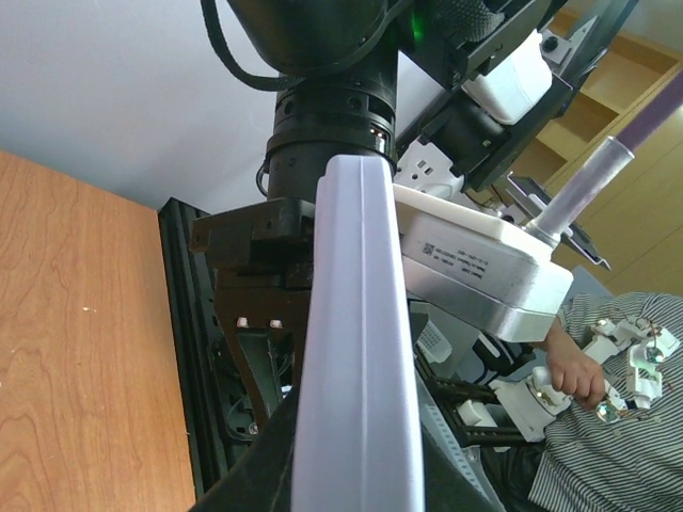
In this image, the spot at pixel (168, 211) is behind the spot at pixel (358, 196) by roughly 0.564 m.
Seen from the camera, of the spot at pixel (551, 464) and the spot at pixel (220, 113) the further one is the spot at pixel (551, 464).
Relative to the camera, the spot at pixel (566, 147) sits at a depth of 3.721 m.
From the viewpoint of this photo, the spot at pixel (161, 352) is 0.445 m away.
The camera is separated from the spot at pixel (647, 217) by 3.042 m.
